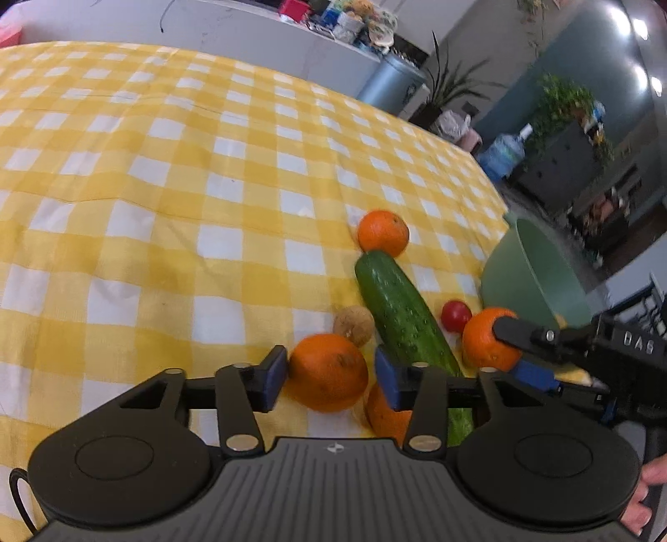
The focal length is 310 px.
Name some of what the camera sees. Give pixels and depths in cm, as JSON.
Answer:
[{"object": "table orange", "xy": [328, 372], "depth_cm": 13.8}]

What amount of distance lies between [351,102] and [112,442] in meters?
0.521

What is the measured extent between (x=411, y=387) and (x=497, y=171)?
2573 mm

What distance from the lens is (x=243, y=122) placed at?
278 mm

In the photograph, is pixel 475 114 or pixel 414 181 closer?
pixel 414 181

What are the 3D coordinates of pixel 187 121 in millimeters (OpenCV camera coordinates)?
(-136, -144, 237)

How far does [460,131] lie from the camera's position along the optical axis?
6.171ft

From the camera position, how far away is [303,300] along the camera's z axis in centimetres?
20.0

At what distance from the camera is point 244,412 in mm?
73

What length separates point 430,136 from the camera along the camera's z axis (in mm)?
561

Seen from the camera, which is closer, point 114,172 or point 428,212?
point 114,172

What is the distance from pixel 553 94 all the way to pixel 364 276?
2.765 meters

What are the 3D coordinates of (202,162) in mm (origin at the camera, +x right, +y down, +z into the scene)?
(-106, -93, 220)

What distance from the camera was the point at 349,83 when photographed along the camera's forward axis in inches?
57.07

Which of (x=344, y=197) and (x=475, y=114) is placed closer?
(x=344, y=197)

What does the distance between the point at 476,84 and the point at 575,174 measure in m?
1.629

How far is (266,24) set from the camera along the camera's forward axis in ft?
3.537

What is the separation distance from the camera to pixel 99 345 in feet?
0.390
